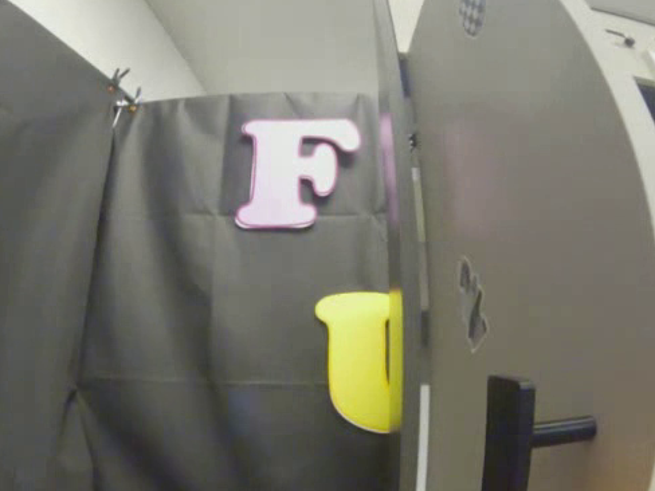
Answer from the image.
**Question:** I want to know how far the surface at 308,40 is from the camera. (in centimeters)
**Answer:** 283

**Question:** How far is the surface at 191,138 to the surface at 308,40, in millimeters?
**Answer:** 2297

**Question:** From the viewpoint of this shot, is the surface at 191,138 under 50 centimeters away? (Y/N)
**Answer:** N

